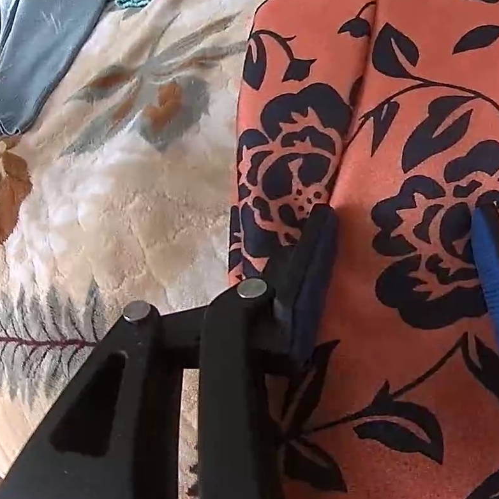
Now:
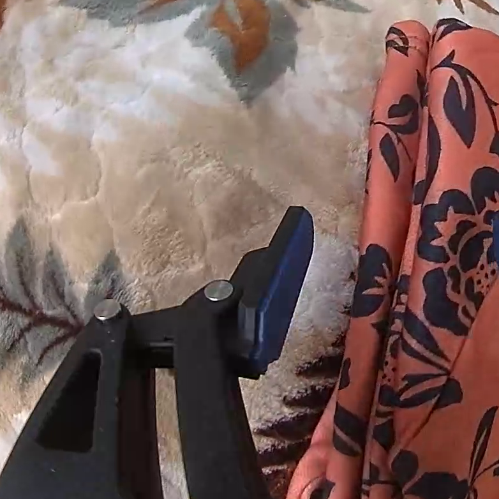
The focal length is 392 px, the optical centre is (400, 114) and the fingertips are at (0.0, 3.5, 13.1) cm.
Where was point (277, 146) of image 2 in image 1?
[188, 170]
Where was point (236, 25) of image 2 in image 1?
[155, 107]
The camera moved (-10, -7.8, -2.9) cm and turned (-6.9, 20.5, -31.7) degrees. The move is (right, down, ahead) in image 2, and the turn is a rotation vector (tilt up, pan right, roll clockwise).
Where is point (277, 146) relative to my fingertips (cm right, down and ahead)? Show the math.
Match in image 1: (188, 170)
Lens distortion: too large to triangulate
Depth by eye ~ 15.3 cm
Right of the camera ~ -5.0 cm
Down from the camera ~ 1.3 cm
From the fingertips = (right, down, depth) - fingertips = (-5.0, 1.3, 15.3) - (0.0, 3.5, 13.1) = (-5.0, -2.2, 2.2) cm
Between the fingers? no
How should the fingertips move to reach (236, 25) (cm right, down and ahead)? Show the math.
Match in image 1: (155, 107)
Lens distortion: too large to triangulate
Depth by eye ~ 16.4 cm
Right of the camera ~ -7.4 cm
Down from the camera ~ -4.0 cm
From the fingertips = (right, down, depth) - fingertips = (-7.4, -4.0, 16.4) - (0.0, 3.5, 13.1) = (-7.4, -7.5, 3.3) cm
Between the fingers? no
